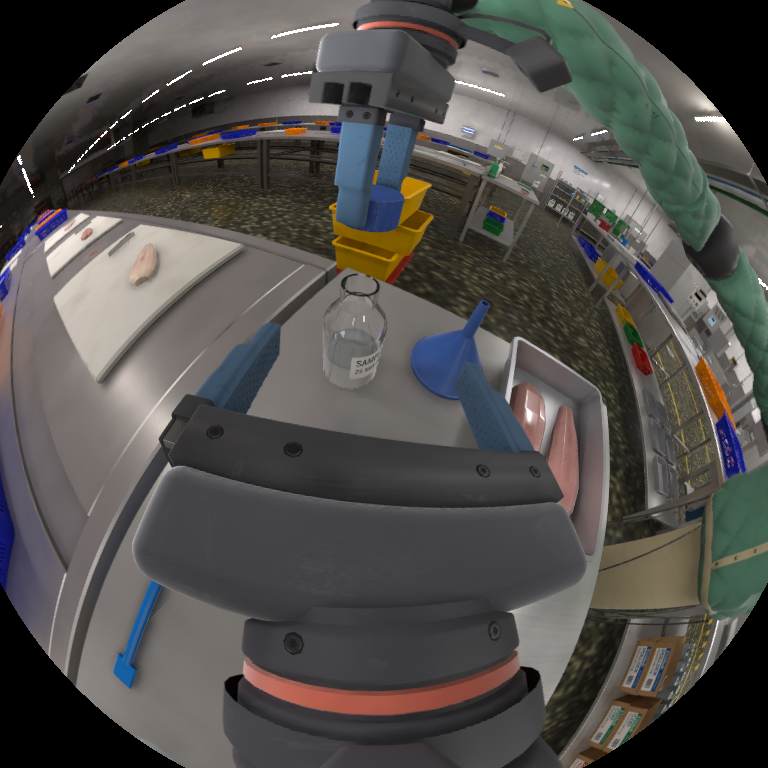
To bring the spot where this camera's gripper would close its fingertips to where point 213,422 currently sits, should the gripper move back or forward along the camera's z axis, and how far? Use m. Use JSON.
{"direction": "back", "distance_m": 0.096}

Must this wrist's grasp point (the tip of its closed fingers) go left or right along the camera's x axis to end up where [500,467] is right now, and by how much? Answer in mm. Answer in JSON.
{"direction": "right", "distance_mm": 40}

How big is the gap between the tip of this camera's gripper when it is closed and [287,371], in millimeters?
210

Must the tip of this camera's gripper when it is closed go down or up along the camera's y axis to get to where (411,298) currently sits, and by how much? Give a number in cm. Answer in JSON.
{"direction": "up", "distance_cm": 13.7}

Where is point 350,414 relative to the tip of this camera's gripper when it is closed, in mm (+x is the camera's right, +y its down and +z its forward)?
(-34, 53, 157)

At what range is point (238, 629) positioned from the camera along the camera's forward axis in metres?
0.150

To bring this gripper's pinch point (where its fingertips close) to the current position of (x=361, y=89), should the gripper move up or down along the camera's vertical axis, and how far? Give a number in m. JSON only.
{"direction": "up", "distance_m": 0.134}

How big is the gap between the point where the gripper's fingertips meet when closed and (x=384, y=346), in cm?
22.6

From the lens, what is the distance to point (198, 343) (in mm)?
320

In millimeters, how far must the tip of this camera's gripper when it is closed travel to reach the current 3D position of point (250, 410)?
211

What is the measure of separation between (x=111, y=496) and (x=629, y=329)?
355.5 cm

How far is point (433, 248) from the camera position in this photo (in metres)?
2.318

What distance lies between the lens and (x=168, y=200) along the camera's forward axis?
2.580m

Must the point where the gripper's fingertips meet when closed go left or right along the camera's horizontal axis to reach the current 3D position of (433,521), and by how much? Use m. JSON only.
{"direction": "right", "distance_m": 0.017}

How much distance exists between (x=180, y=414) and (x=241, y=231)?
283.9cm

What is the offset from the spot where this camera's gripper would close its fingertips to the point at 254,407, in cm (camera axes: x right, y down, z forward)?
(-15.1, 4.5, 13.7)

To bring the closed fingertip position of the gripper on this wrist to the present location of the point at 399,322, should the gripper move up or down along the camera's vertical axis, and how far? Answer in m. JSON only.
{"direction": "up", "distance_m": 0.082}

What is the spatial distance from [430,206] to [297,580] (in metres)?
4.112

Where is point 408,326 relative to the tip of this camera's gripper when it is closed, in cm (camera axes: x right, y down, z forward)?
(4.5, -7.5, 25.5)

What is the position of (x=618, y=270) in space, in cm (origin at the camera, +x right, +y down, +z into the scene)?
(443.1, -214.5, 316.3)
